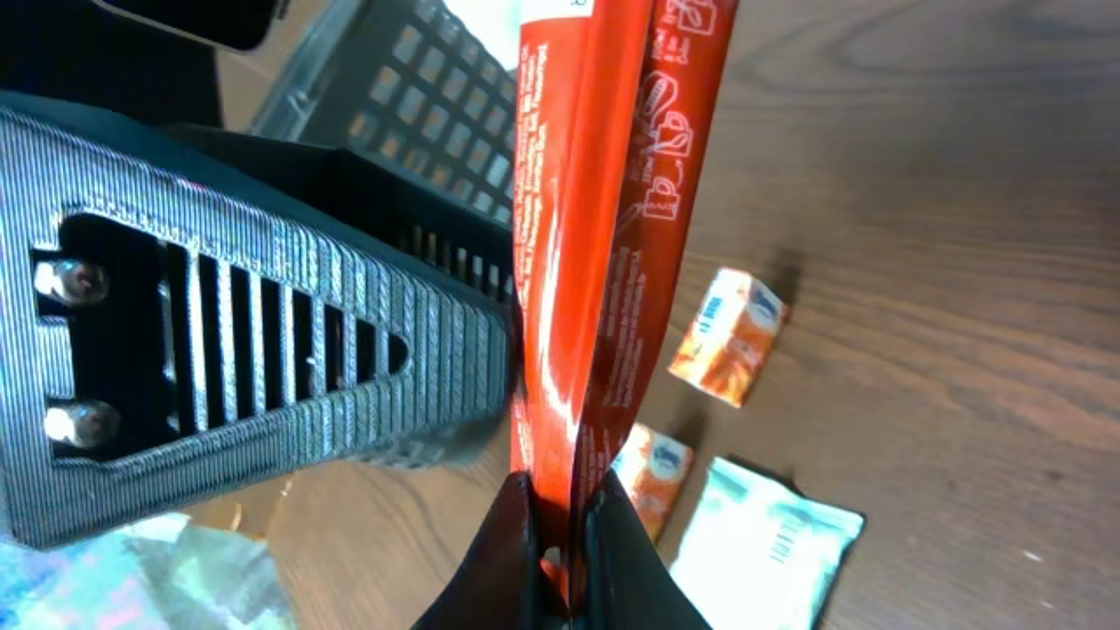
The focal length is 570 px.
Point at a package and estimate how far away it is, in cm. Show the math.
Location: (721, 357)
Opposite edges: (704, 389), (759, 282)
Apparent span = sqrt((759 - 704)^2 + (389 - 282)^2) = 120 px
Actual span ≈ 7.2 cm
Distance from the camera = focal length * actual span / apparent span = 570 * 7.2 / 120 = 34.2 cm
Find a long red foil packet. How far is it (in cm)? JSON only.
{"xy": [620, 70], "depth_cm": 7.0}
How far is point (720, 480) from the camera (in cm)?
33.6
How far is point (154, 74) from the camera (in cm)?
12.4
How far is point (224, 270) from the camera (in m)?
0.079
